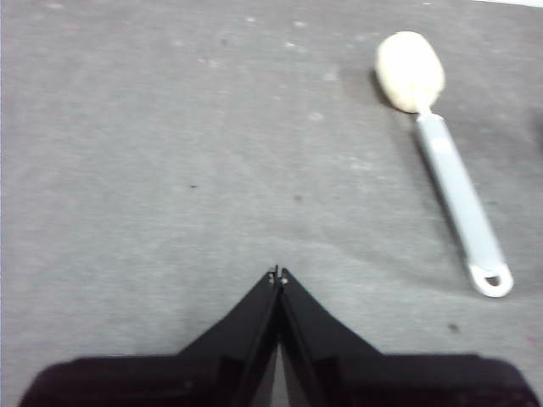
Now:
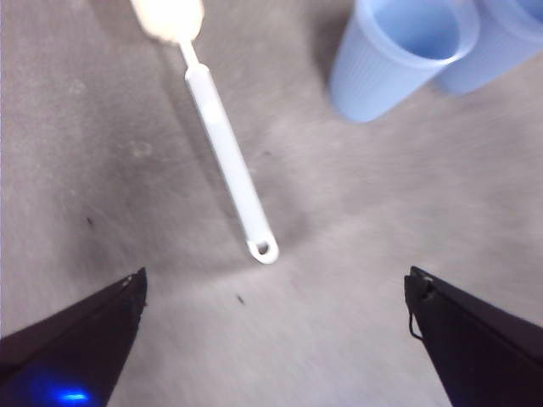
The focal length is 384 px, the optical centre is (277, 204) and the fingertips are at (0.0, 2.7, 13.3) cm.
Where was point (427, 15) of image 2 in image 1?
out of view
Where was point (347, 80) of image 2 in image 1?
out of view
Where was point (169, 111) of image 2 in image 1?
[391, 148]
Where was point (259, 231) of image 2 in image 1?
[489, 259]
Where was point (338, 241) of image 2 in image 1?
out of view
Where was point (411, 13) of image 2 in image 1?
out of view
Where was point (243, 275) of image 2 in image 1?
[460, 300]
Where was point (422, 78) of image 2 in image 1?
out of view
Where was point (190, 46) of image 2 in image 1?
[425, 105]
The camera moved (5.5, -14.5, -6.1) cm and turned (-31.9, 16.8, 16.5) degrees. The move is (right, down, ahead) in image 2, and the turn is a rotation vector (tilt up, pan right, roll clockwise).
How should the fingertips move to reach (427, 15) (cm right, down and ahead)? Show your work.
Match in image 1: out of view, so can't triangulate
Depth by eye ≈ 28.6 cm
Right of the camera ≈ 11.0 cm
Down from the camera ≈ -13.9 cm
From the fingertips = (right, down, depth) − fingertips = (11.0, -13.9, 28.6) − (0.0, 2.7, 13.3) = (11.0, -16.6, 15.3) cm
Between the fingers? no
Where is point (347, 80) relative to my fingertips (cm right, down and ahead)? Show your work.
Match in image 1: out of view, so can't triangulate
Depth by eye ≈ 29.6 cm
Right of the camera = (x − centre x) × depth ÷ focal length = (347 − 277) × 29.6 ÷ 384 = 5.4 cm
Down from the camera = (y − centre y) × depth ÷ focal length = (80 − 204) × 29.6 ÷ 384 = -9.6 cm
From the fingertips = (right, down, depth) − fingertips = (5.4, -9.6, 29.6) − (0.0, 2.7, 13.3) = (5.4, -12.3, 16.3) cm
Between the fingers? no
